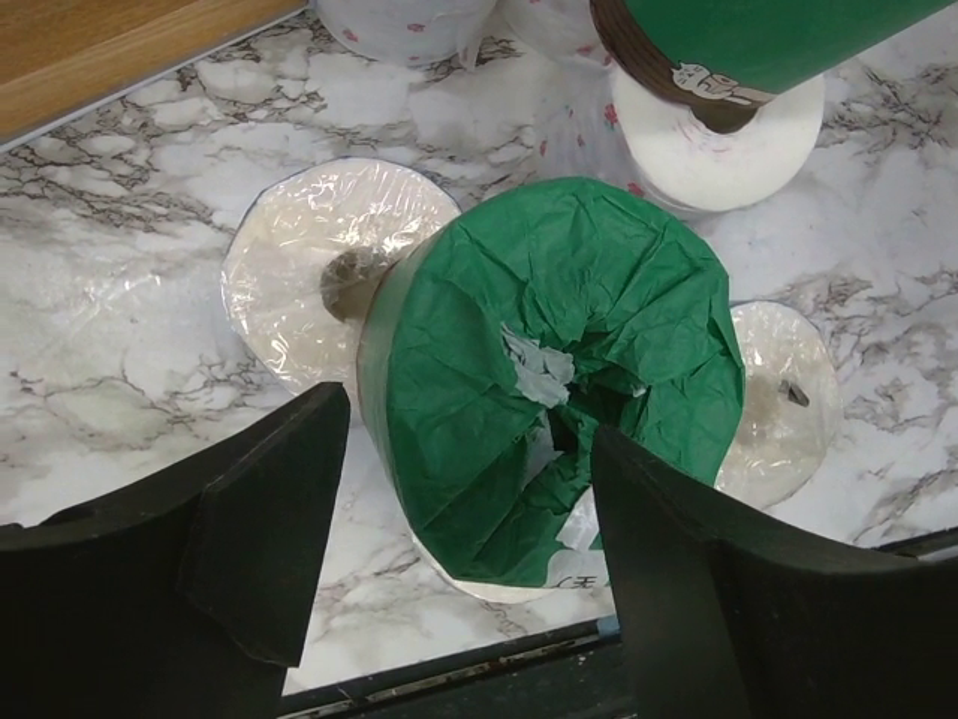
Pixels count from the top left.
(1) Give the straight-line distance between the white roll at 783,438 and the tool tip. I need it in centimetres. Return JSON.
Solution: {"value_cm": 22.6}
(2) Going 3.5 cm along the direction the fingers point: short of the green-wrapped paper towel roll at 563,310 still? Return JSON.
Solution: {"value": false}
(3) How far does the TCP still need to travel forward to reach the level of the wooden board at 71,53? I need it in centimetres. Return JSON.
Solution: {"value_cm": 22.8}
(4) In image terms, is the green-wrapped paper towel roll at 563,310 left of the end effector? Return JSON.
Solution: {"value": false}
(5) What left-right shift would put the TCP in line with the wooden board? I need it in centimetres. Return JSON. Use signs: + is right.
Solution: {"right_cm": -20.1}
